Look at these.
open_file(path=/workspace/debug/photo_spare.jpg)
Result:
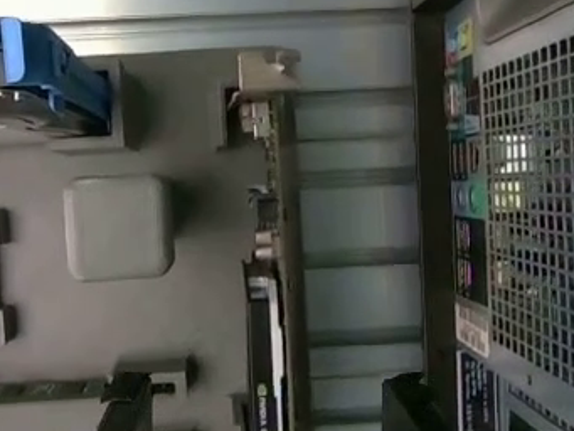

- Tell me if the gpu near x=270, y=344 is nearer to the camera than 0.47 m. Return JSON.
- {"result": true}
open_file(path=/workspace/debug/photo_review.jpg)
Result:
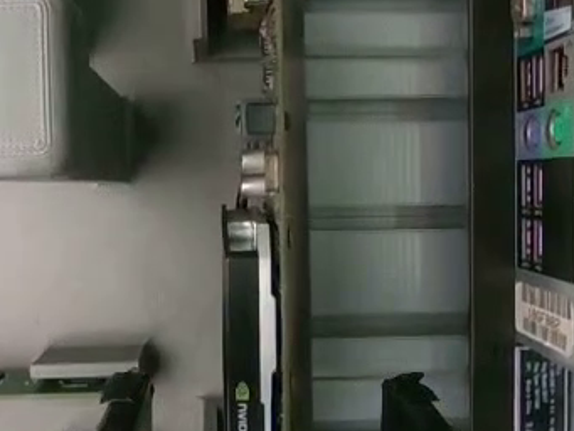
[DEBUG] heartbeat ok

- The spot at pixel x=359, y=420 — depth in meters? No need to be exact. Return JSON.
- {"result_m": 0.25}
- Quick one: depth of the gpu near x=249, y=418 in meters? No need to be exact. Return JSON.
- {"result_m": 0.17}
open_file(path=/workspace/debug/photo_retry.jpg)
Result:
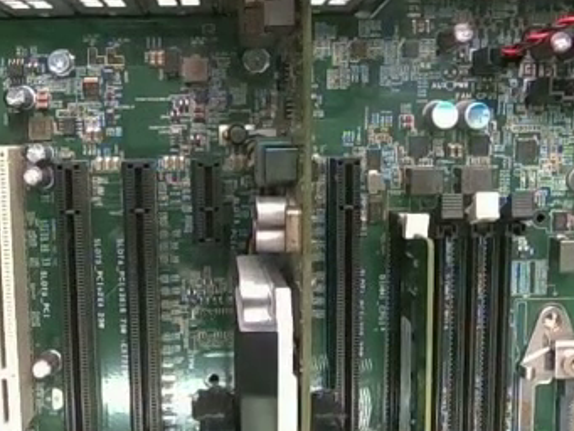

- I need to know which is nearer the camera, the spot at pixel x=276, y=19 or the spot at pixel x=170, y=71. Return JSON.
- {"result": "spot at pixel x=276, y=19"}
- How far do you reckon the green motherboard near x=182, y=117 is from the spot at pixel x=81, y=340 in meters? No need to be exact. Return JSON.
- {"result_m": 0.08}
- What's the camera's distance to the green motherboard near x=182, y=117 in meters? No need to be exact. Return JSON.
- {"result_m": 0.20}
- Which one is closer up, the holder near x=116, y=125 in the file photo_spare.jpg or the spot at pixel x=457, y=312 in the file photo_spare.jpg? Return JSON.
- {"result": "holder near x=116, y=125 in the file photo_spare.jpg"}
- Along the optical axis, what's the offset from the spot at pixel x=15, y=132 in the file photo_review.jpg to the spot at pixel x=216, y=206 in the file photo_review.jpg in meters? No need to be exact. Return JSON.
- {"result_m": 0.15}
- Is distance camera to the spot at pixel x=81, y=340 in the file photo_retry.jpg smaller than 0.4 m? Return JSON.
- {"result": true}
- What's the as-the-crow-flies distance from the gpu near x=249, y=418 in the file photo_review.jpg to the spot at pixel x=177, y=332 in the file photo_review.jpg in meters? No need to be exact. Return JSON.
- {"result_m": 0.08}
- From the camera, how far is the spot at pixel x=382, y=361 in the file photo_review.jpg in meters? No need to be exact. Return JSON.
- {"result_m": 0.25}
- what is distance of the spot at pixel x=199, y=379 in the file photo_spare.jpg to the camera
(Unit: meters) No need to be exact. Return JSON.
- {"result_m": 0.33}
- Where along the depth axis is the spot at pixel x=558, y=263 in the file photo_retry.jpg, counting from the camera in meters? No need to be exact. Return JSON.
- {"result_m": 0.22}
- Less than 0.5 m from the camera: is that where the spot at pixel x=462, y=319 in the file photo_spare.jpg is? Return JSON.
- {"result": true}
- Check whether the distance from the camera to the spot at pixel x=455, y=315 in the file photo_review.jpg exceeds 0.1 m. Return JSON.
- {"result": true}
